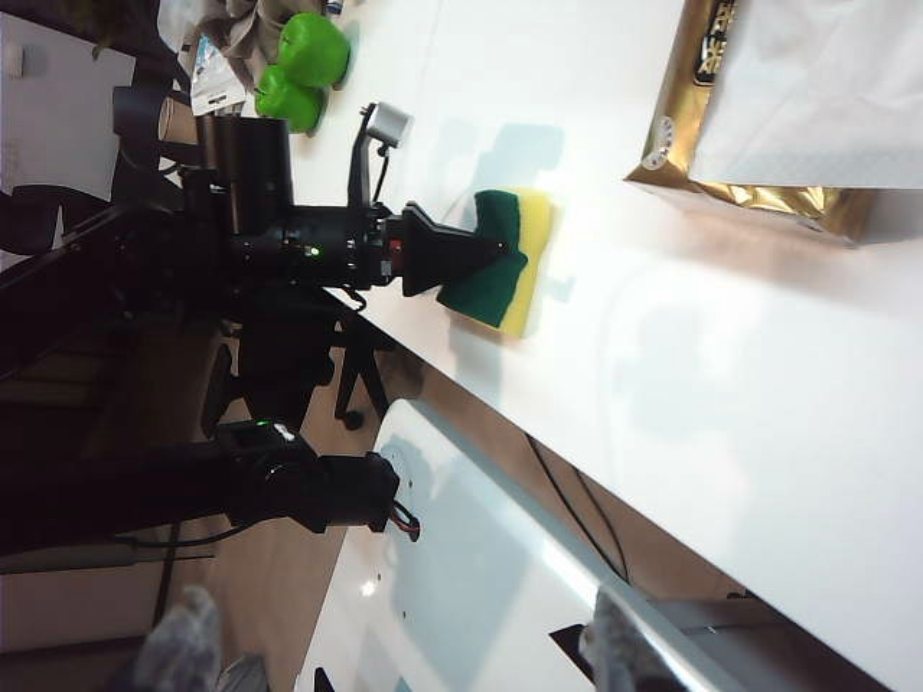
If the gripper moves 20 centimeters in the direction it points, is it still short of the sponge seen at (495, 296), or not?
Yep.
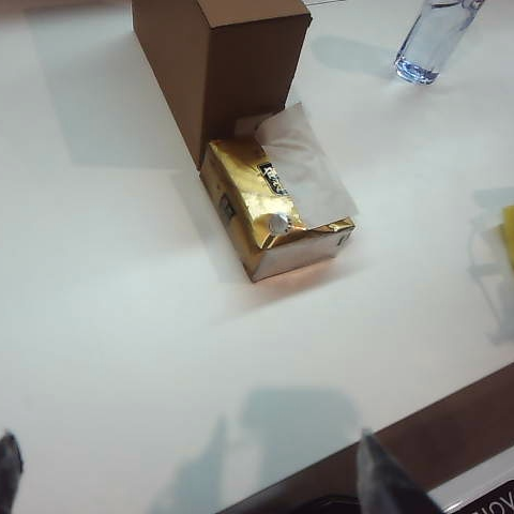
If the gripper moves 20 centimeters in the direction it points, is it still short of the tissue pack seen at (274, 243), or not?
Yep.
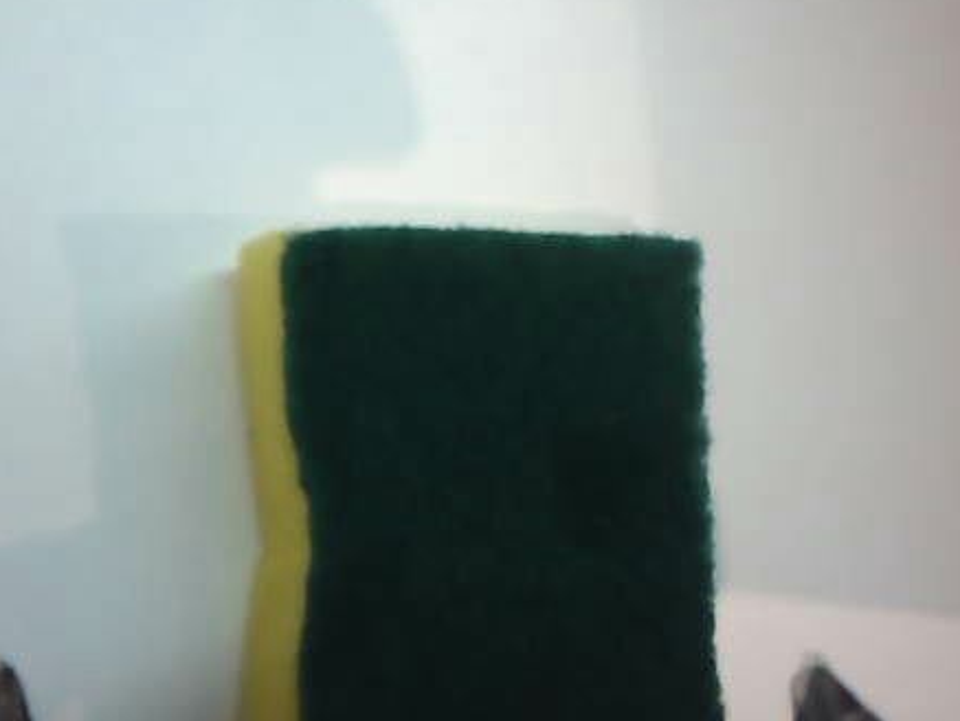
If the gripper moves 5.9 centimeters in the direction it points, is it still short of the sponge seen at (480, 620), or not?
Nope.
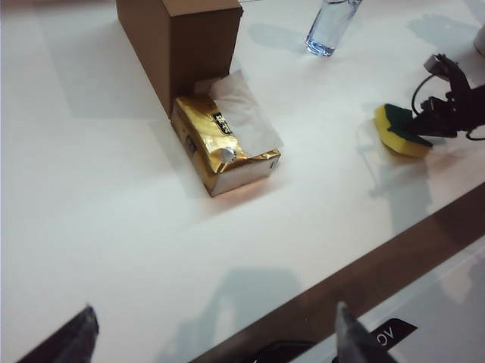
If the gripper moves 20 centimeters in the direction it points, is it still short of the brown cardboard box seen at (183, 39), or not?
Yep.
